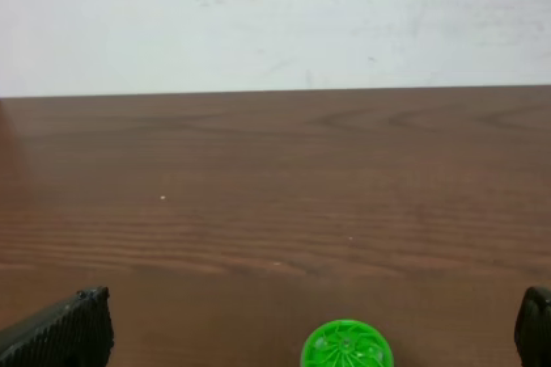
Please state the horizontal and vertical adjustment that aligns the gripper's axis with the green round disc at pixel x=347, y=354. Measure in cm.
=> right: 2.3 cm, then down: 12.8 cm
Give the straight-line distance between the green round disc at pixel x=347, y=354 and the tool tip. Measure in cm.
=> 15.9 cm
